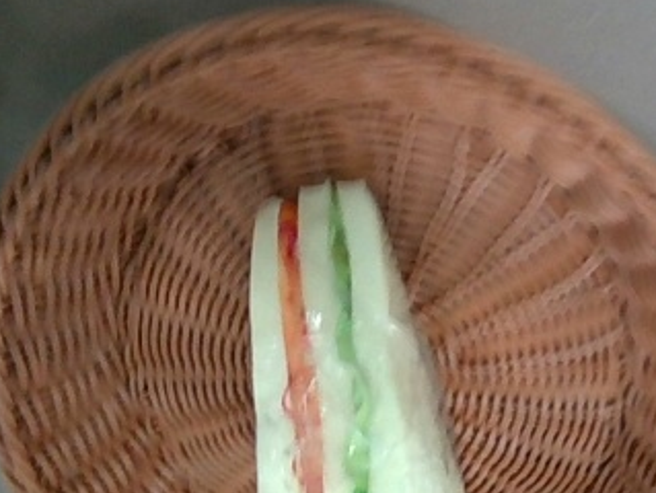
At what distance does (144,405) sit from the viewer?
14.57 inches

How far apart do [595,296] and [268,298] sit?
12.6 centimetres

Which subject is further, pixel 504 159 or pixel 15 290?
pixel 15 290

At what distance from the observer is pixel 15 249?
314mm

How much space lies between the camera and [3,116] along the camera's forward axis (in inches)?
13.87

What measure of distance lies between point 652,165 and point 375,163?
0.11 metres

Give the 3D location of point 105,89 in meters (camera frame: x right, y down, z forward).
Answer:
(-0.072, -0.052, 0.278)

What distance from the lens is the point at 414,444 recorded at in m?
0.26

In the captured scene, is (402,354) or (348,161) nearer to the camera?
(402,354)

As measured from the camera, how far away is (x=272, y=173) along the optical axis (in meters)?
0.32

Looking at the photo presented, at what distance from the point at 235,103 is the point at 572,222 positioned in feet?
0.44

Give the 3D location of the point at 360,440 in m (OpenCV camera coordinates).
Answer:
(0.011, 0.060, 0.253)

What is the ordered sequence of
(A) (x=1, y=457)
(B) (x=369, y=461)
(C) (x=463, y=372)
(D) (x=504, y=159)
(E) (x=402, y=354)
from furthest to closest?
(A) (x=1, y=457)
(C) (x=463, y=372)
(D) (x=504, y=159)
(E) (x=402, y=354)
(B) (x=369, y=461)

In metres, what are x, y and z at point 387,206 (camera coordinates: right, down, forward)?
(0.024, -0.016, 0.310)

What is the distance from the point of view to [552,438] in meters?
0.32

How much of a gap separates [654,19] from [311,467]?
19.3 cm

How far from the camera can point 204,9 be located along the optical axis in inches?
12.34

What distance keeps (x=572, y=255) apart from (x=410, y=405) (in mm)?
89

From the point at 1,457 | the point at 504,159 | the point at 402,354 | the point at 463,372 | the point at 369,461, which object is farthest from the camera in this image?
the point at 1,457

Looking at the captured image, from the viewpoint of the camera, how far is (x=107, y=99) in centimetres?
28.2

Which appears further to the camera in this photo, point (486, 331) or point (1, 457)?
point (1, 457)

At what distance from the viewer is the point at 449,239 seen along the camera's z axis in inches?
12.08

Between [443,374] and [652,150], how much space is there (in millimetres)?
121
